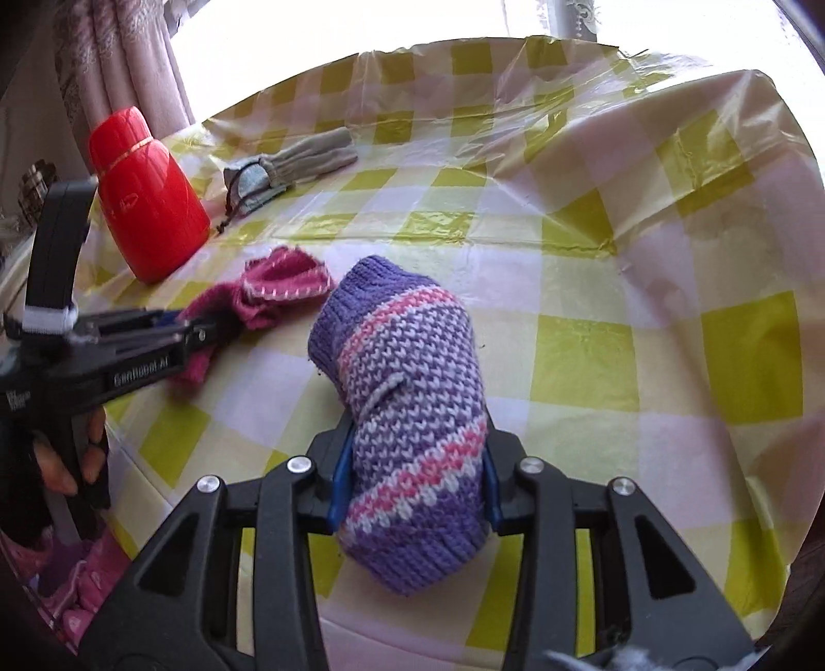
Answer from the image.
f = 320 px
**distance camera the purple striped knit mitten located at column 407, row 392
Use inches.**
3.6 in.

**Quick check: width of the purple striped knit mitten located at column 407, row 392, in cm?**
4.2 cm.

